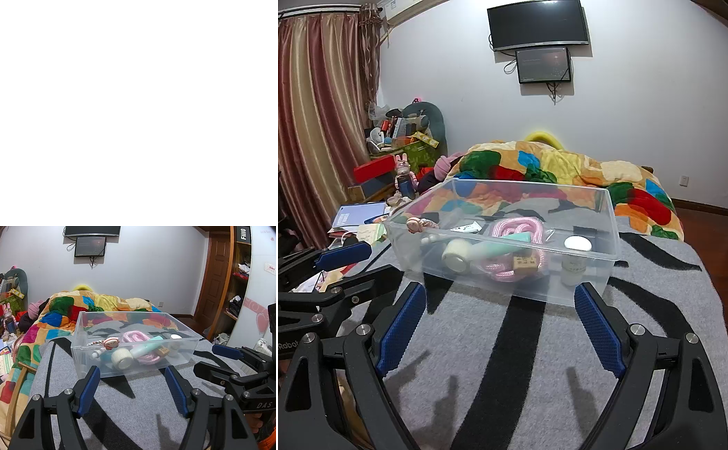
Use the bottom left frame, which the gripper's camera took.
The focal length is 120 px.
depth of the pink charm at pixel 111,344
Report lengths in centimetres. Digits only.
16.2
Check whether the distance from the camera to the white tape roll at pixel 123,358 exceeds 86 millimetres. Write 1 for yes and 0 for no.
1
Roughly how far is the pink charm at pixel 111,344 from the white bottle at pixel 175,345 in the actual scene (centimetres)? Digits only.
12.2
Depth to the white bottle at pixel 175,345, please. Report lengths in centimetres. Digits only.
22.1
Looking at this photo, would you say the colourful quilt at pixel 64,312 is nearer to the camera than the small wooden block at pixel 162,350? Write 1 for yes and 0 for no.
0
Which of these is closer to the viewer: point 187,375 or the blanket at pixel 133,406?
blanket at pixel 133,406
